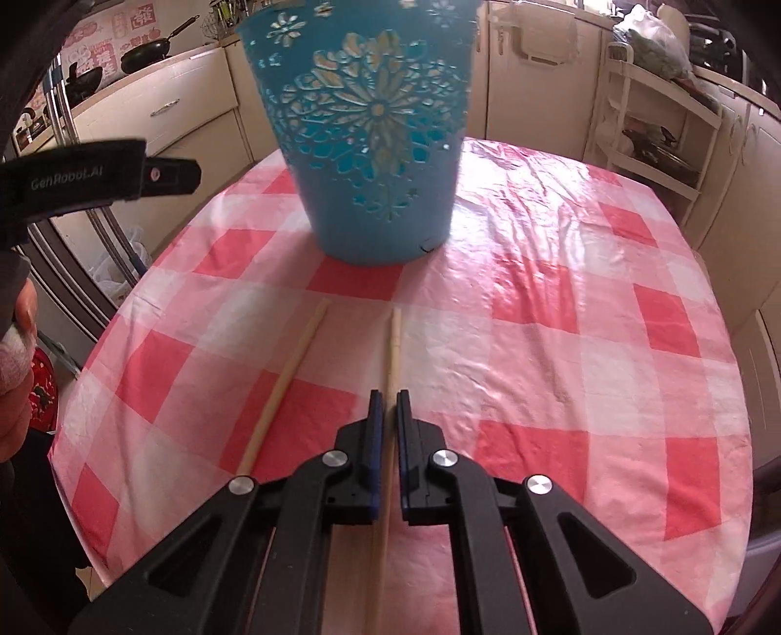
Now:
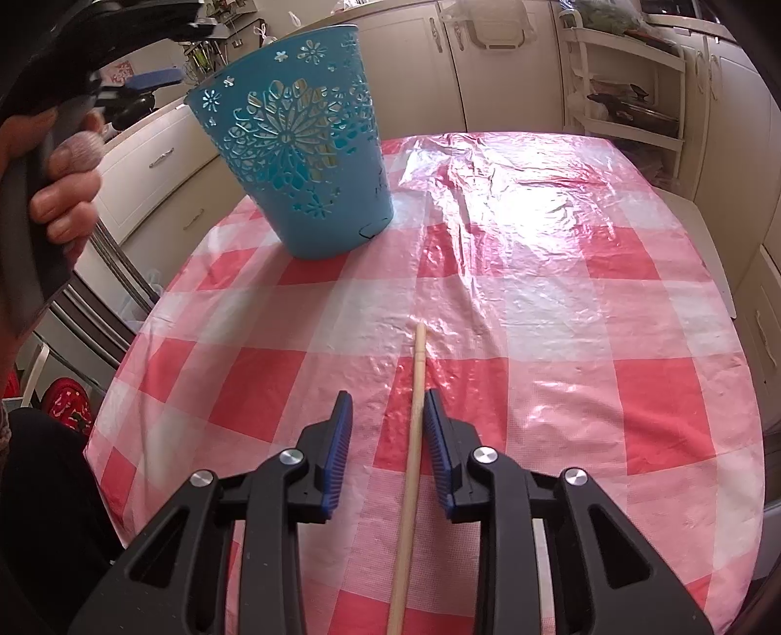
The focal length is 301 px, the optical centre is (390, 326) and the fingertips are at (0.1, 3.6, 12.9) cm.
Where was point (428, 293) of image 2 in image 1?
[506, 341]
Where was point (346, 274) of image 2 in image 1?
[403, 296]
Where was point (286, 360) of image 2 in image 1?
[329, 402]
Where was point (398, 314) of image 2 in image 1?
[473, 363]
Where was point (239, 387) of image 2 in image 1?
[262, 427]
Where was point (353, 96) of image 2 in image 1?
[464, 84]
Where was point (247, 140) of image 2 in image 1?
[321, 97]
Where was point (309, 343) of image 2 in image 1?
[360, 383]
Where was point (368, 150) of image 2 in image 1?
[457, 151]
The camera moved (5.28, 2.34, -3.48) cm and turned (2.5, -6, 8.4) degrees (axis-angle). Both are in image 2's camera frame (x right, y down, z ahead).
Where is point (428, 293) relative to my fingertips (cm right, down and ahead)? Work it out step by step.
In image 1: (506, 341)
Lens distortion: small
Corrected for the turn = (506, 341) rotated by (-2.5, 6, -8.4) degrees = (546, 335)
Shift in x = 546 − 428 = 118 px
Pixels from centre = 546 − 390 = 156 px
Depth = (focal length × move right − pixels from centre × move ahead) ÷ shift = (301 × 5.28 − 156 × (-3.48)) ÷ 118 = (1589.28 − (-542.88)) ÷ 118 = 2132.16 ÷ 118 = 18.1 cm
Right of the camera = (x − centre x) × depth ÷ focal length = (428 − 390) × 18.1 ÷ 301 = 2.3 cm
Down from the camera = (y − centre y) × depth ÷ focal length = (293 − 326) × 18.1 ÷ 301 = -2.0 cm
From the fingertips = (right, down, depth) − fingertips = (2.3, -2.0, 18.1) − (0.1, 3.6, 12.9) = (2.2, -5.6, 5.2) cm
Is that point where the fingertips would close? no
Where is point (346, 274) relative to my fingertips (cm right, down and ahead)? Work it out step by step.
In image 1: (403, 296)
Lens distortion: small
Corrected for the turn = (403, 296) rotated by (-2.5, 6, -8.4) degrees = (431, 305)
Shift in x = 431 − 346 = 85 px
Pixels from centre = 431 − 390 = 41 px
Depth = (focal length × move right − pixels from centre × move ahead) ÷ shift = (301 × 5.28 − 41 × (-3.48)) ÷ 85 = (1589.28 − (-142.68)) ÷ 85 = 1731.96 ÷ 85 = 20.4 cm
Right of the camera = (x − centre x) × depth ÷ focal length = (346 − 390) × 20.4 ÷ 301 = -3.0 cm
Down from the camera = (y − centre y) × depth ÷ focal length = (274 − 326) × 20.4 ÷ 301 = -3.5 cm
From the fingertips = (right, down, depth) − fingertips = (-3.0, -3.5, 20.4) − (0.1, 3.6, 12.9) = (-3.1, -7.1, 7.5) cm
Is that point where the fingertips would close? no
